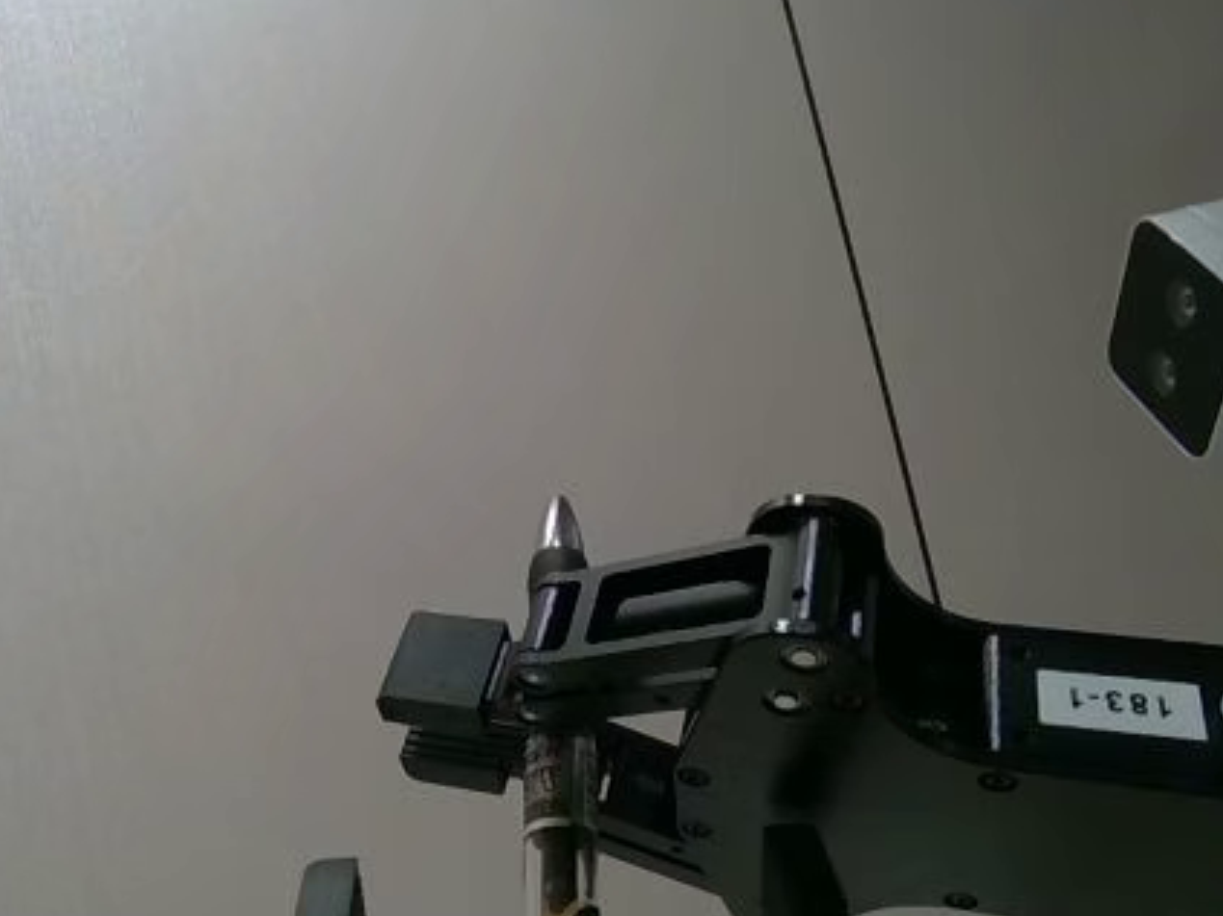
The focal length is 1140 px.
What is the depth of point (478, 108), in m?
0.458
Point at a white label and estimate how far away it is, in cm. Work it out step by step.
Position in the image: (1105, 697)
Opposite edges: (1040, 697), (1204, 713)
Size in the image = √((1204 − 1040)² + (713 − 697)²) = 165 px
True size ≈ 2.3 cm
Distance from the camera = focal length × true size ÷ size in the image = 1140 × 2.3 ÷ 165 = 15.9 cm
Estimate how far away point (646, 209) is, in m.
0.486
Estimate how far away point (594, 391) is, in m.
0.458
